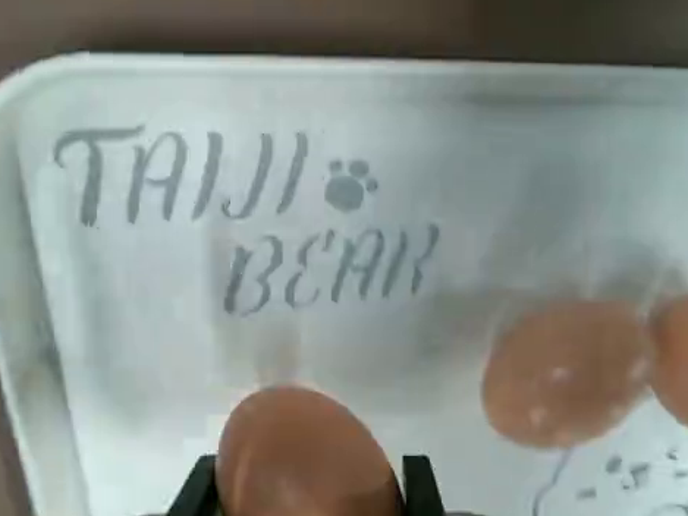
**Question:** From the viewpoint of the camera, is the tray at <195, 230> to the right or left of the light-brown egg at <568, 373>?
**Answer:** Left

**Question:** The tray at <195, 230> is the goal: which vertical direction on screen gets the light-brown egg there?
**Answer:** Up

**Question:** is the light-brown egg narrow enough for a gripper opening of 3.6 inches?
**Answer:** Yes

